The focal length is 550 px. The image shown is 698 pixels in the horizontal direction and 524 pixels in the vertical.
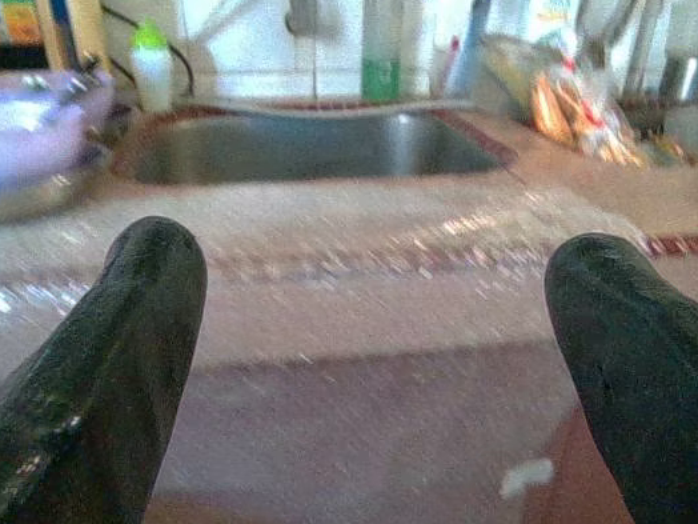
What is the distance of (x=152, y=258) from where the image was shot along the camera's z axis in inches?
3.39

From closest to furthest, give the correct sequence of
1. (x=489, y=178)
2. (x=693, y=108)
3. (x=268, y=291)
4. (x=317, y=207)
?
(x=268, y=291)
(x=317, y=207)
(x=489, y=178)
(x=693, y=108)

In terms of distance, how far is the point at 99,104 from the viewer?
1.827 feet

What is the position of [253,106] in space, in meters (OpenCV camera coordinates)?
(-0.140, -0.228, 0.777)

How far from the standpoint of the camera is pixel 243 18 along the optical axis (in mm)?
779

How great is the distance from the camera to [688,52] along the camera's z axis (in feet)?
2.847

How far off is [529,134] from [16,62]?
61.4 cm

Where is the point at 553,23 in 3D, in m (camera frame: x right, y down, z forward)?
(0.302, -0.353, 0.785)

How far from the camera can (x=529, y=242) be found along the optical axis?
0.378 metres

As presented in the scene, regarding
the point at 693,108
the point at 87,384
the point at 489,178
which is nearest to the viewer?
the point at 87,384

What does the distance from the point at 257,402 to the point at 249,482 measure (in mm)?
135

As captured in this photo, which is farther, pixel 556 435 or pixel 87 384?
pixel 556 435

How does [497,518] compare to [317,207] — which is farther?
[497,518]

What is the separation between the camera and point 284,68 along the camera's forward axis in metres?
0.823

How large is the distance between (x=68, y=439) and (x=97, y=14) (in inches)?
29.74

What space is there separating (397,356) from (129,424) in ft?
1.083

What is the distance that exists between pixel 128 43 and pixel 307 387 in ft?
2.030

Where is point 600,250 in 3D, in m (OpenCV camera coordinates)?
(0.043, -0.002, 0.093)

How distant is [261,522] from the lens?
54.9 cm

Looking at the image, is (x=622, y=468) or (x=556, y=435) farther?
(x=556, y=435)

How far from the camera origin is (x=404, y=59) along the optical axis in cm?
84.8

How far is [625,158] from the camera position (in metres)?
0.584

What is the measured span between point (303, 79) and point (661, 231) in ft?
1.938
